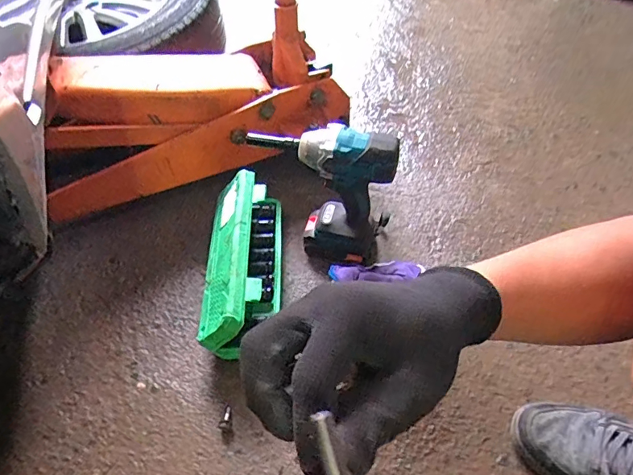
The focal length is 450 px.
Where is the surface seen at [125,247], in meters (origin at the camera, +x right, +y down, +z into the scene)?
(-0.332, 0.017, 0.784)

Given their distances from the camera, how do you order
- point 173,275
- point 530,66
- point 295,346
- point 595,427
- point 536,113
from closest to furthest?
point 295,346
point 595,427
point 173,275
point 536,113
point 530,66

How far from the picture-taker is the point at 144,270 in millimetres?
748

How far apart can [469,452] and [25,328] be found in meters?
0.657

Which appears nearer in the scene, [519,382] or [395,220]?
[519,382]

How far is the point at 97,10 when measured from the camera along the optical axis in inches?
36.65

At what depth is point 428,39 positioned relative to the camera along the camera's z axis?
1.146 meters

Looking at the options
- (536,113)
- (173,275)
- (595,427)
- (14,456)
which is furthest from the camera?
(536,113)

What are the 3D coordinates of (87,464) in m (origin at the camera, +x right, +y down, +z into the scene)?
(-0.293, 0.291, 0.576)

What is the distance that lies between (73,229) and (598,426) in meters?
0.842

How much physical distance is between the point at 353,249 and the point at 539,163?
42.1 centimetres

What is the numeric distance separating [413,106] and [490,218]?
1.120 feet

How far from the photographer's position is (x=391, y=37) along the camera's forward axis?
1159 millimetres

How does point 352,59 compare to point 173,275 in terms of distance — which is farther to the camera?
point 352,59

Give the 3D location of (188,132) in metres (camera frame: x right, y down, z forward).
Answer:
(-0.218, -0.178, 0.766)

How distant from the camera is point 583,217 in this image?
0.786 m

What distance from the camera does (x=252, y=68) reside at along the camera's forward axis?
83.2 centimetres

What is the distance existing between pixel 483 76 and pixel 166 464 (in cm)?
98.8

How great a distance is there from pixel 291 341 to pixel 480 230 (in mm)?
616

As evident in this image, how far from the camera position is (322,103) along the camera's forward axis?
2.663 ft

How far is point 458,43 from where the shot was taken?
1148mm

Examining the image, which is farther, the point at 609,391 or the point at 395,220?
the point at 395,220

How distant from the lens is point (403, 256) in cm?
73.9
